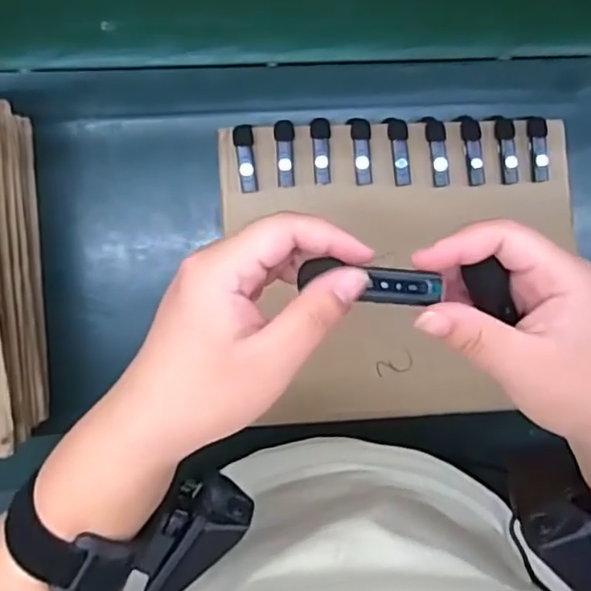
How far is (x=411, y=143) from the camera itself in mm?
582

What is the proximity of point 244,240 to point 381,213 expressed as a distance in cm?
36.1

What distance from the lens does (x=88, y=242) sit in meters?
0.66

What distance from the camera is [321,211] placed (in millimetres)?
597

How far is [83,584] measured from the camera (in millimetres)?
300

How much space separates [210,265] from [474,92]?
0.49 m

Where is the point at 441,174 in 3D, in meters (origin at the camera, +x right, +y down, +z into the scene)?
(0.145, -0.120, 0.588)

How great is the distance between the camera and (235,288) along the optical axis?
0.847 ft

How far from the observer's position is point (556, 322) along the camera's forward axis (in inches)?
10.54

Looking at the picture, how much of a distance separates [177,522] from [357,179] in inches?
14.44

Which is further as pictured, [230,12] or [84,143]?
[230,12]

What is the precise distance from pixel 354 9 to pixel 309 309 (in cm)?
61.0

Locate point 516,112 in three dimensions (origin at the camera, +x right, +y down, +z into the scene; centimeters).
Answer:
(22.9, -18.9, 60.2)

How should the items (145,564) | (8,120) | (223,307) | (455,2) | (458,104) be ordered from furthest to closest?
(455,2), (458,104), (8,120), (145,564), (223,307)

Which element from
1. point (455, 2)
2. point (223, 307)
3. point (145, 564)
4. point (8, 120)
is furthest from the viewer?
point (455, 2)

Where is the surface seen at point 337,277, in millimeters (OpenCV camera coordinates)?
(18, -9, 260)

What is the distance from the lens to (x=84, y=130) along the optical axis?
623 mm

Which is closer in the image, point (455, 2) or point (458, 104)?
point (458, 104)

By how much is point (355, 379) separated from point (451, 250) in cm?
36.4

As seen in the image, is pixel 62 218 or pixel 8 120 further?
pixel 62 218

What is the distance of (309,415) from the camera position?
60.8 cm

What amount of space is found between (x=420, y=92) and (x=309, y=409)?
34.5cm

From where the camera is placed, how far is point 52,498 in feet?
0.96
